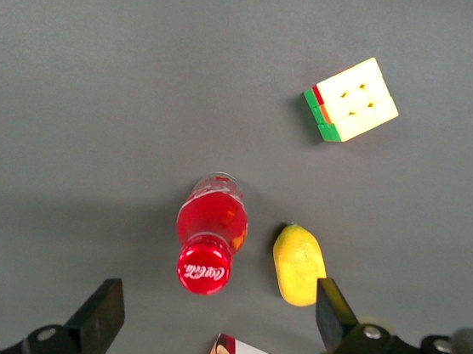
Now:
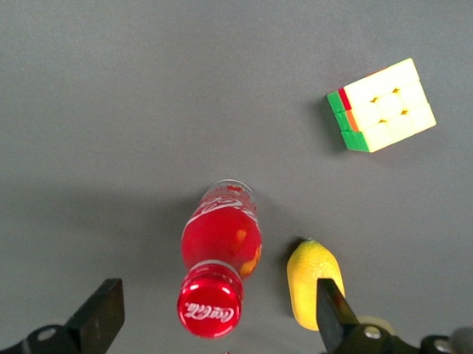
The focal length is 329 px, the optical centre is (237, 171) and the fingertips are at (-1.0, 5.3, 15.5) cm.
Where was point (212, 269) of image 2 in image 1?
[205, 238]
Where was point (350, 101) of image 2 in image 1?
[323, 96]
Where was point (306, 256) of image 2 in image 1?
[290, 238]
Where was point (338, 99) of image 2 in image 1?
[312, 95]
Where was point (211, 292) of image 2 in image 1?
[205, 255]
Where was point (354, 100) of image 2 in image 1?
[326, 95]
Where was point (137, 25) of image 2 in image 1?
[128, 32]
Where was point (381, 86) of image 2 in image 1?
[349, 82]
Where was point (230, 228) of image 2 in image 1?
[219, 209]
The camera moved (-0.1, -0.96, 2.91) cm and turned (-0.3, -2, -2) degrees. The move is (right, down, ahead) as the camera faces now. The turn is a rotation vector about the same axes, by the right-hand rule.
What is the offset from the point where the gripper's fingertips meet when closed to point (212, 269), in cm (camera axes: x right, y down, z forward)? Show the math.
Same point in image 1: (205, 238)
Lens distortion: small
Without the rotation = (205, 238) rotated by (0.3, 2, 2) degrees = (214, 235)
Shift in y = 235 - 269 = -34 px
Pixels from centre = 235 - 171 = 64 px
Depth = (focal length * move down - pixels from centre * move ahead) / shift = (329 * (-0.96) - 64 * 2.91) / (-34) = (-315.84 - 186.24) / (-34) = -502.08 / (-34) = 14.8 cm
Right of the camera = (x - centre x) * depth / focal length = (212 - 237) * 14.8 / 329 = -1.1 cm
Down from the camera = (y - centre y) * depth / focal length = (269 - 171) * 14.8 / 329 = 4.4 cm
From the fingertips = (right, down, depth) - fingertips = (-1.1, 4.4, 14.8) - (-1.0, 5.3, 15.5) = (-0.1, -0.9, -0.7) cm
Is that point where the fingertips would close? yes
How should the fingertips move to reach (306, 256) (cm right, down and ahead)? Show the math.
Same point in image 1: (290, 238)
Lens distortion: small
Without the rotation = (290, 238) rotated by (0.3, 2, 2) degrees = (299, 239)
Shift in y = 239 - 256 = -17 px
Pixels from centre = 239 - 171 = 68 px
Depth = (focal length * move down - pixels from centre * move ahead) / shift = (329 * (-0.96) - 68 * 2.91) / (-17) = (-315.84 - 197.88) / (-17) = -513.72 / (-17) = 30.2 cm
Right of the camera = (x - centre x) * depth / focal length = (306 - 237) * 30.2 / 329 = 6.3 cm
Down from the camera = (y - centre y) * depth / focal length = (256 - 171) * 30.2 / 329 = 7.8 cm
From the fingertips = (right, down, depth) - fingertips = (6.3, 7.8, 30.2) - (-1.0, 5.3, 15.5) = (7.3, 2.5, 14.7) cm
Is that point where the fingertips would close? no
